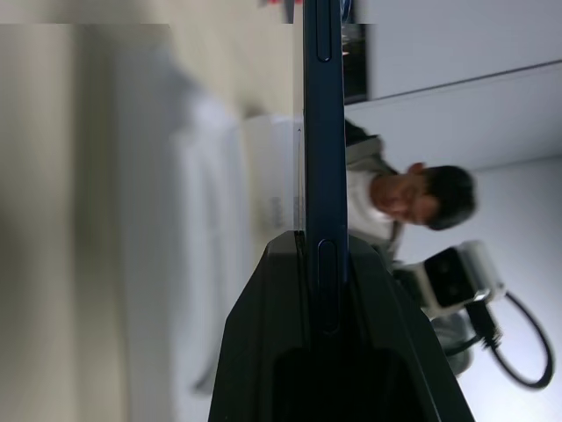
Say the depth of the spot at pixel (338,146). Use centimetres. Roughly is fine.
Approximately 7 centimetres

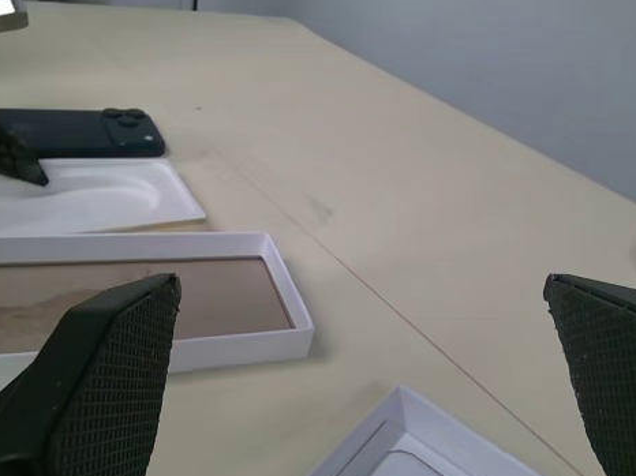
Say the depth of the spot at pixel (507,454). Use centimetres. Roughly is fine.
Approximately 24 centimetres

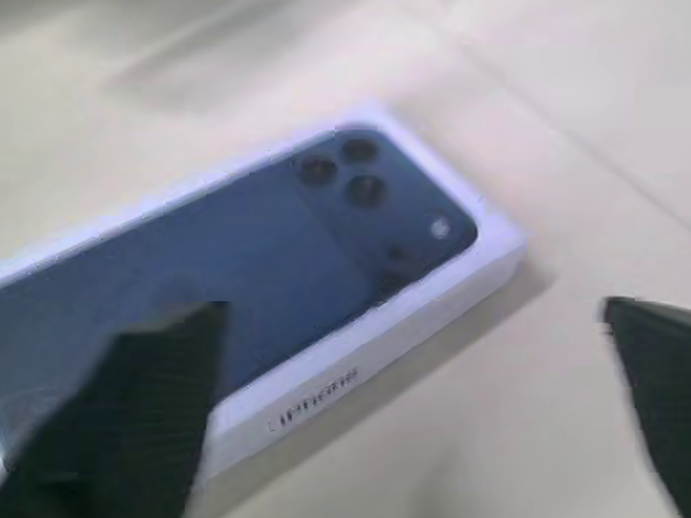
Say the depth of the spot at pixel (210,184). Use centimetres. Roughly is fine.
Approximately 20 centimetres

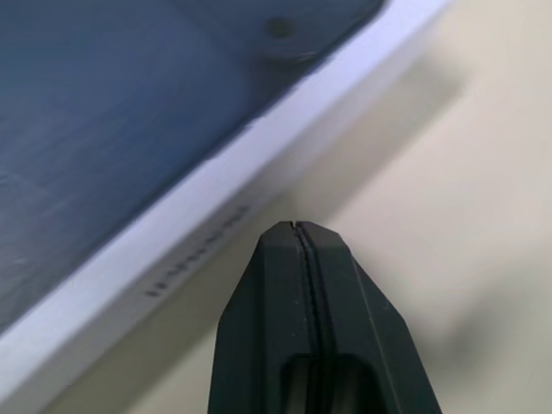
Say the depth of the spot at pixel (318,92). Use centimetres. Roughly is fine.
Approximately 9 centimetres

